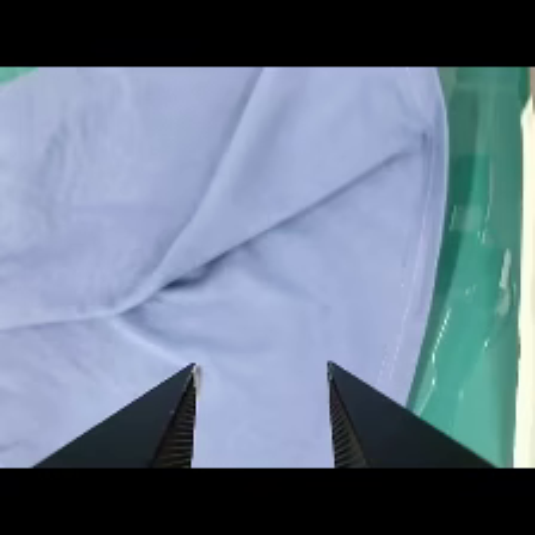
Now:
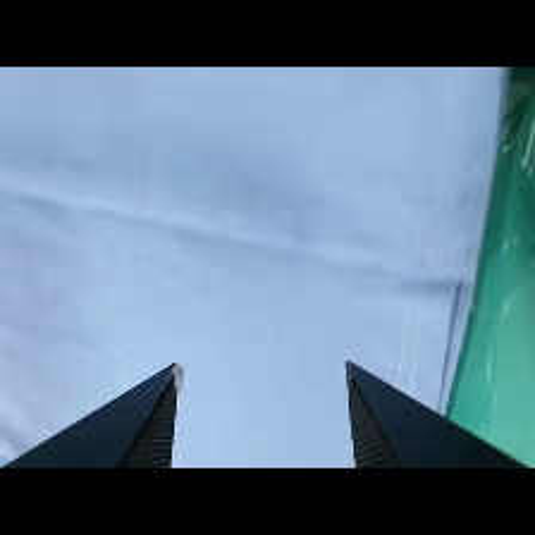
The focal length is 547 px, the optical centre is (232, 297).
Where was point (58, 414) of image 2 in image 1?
hidden
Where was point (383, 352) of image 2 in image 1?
hidden
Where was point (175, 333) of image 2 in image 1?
[214, 386]
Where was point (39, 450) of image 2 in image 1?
on the gripper
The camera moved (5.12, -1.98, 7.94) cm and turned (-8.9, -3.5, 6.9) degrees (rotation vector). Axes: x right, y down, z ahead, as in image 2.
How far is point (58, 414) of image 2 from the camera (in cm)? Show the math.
Same point in image 1: hidden, so can't triangulate
Depth by eye ≈ 40.6 cm
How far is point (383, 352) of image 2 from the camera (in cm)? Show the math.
Same point in image 1: hidden, so can't triangulate
Depth by eye ≈ 29.1 cm
